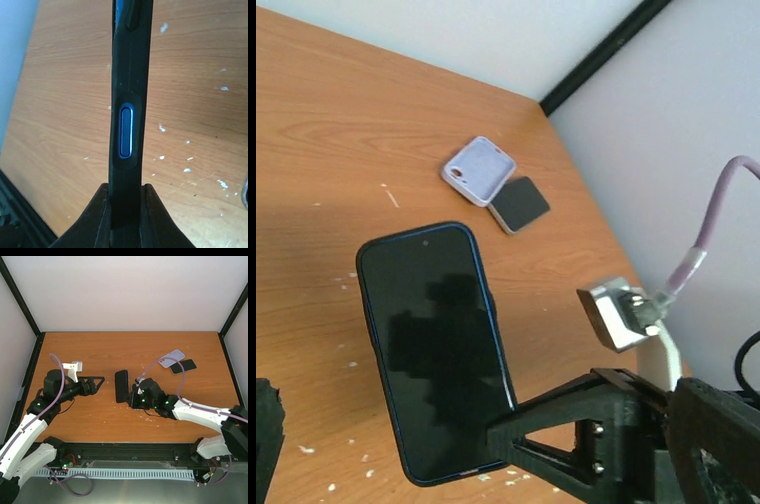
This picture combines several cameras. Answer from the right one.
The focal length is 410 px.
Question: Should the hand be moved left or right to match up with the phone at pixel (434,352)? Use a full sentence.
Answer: Measured against the claw, the phone at pixel (434,352) lies left.

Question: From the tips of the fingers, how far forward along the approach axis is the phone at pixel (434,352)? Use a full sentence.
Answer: Counting only the direction the gripper points, the phone at pixel (434,352) is ahead of the jaw tips by 5.0 inches.

